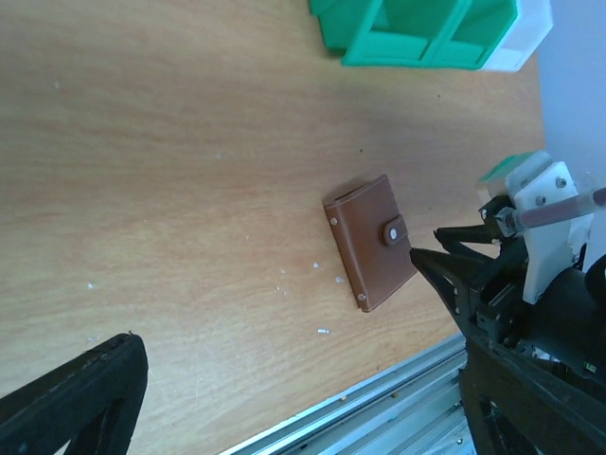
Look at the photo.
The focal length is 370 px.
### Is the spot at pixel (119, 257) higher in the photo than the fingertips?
yes

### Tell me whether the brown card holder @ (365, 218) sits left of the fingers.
no

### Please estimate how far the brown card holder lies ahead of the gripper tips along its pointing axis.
229 mm

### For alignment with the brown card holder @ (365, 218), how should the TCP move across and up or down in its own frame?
53 mm right / 67 mm down

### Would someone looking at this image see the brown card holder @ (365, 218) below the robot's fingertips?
no

